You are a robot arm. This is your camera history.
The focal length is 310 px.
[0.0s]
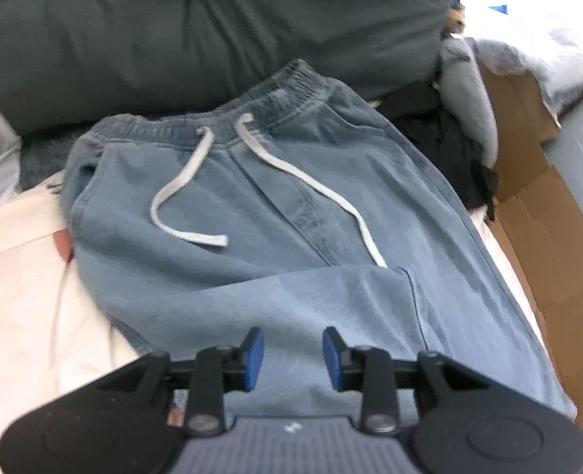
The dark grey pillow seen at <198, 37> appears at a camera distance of 29.3 cm.
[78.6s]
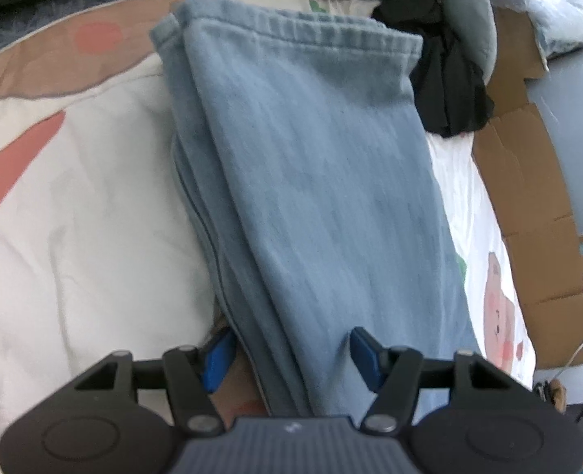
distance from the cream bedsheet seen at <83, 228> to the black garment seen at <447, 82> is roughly 45.5 cm
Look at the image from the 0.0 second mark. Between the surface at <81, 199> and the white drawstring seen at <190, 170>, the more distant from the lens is the white drawstring seen at <190, 170>.
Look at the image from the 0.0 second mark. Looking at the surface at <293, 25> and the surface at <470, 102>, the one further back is the surface at <470, 102>.
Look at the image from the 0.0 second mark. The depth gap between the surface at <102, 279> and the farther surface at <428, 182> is 20.7 cm.
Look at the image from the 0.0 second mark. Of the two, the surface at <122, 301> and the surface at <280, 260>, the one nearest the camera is the surface at <122, 301>.
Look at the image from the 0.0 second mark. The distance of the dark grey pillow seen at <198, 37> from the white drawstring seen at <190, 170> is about 17.0 cm.
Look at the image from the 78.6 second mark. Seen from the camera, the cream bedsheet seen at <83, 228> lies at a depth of 12.7 cm.
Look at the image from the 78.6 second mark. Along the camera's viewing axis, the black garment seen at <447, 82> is 35.5 cm out.
